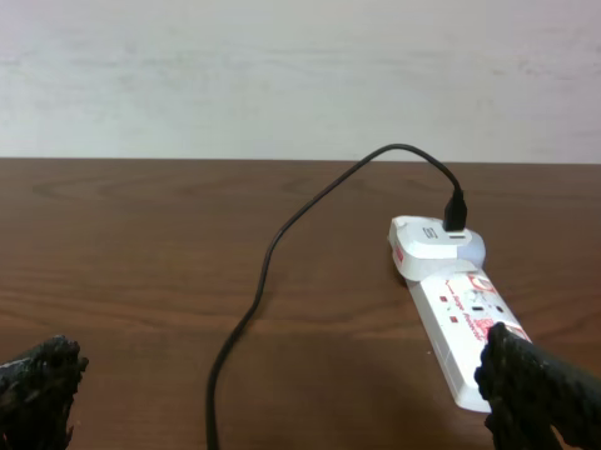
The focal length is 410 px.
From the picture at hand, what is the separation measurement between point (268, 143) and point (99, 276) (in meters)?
0.327

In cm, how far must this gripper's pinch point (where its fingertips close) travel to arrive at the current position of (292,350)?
21.9

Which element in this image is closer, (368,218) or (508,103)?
(368,218)

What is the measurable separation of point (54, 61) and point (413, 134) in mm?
520

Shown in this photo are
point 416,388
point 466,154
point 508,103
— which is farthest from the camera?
point 466,154

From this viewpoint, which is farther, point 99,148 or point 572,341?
point 99,148

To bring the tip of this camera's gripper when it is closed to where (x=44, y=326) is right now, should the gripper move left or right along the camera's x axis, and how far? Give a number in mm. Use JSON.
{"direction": "left", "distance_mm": 201}

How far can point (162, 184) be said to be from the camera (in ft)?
1.755

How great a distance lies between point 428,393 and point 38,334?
11.67 inches

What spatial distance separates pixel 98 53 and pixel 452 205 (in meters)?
0.492

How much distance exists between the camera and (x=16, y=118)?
568mm

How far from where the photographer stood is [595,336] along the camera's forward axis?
32.8 cm

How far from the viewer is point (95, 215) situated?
0.463 m

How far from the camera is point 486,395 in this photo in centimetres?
9.0

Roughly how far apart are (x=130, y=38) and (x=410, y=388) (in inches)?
20.76

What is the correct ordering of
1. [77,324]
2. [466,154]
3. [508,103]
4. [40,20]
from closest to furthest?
1. [77,324]
2. [40,20]
3. [508,103]
4. [466,154]

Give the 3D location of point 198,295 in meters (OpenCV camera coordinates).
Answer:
(-0.090, 0.062, 0.353)

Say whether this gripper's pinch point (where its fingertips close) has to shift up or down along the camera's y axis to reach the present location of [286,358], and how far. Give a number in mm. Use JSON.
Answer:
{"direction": "down", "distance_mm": 63}

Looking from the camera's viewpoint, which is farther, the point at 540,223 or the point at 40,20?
the point at 40,20

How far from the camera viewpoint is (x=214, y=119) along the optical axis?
58.5 centimetres

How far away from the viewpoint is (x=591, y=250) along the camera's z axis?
0.427 meters

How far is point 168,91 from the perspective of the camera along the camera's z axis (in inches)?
22.10

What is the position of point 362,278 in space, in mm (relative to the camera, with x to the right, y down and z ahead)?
(56, 49, 381)

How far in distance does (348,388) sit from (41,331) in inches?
9.55

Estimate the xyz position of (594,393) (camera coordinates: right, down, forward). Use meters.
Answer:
(0.047, 0.027, 0.068)

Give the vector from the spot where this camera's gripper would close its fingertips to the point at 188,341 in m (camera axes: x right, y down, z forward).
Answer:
(-0.079, 0.056, 0.214)

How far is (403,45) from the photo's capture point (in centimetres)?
54.6
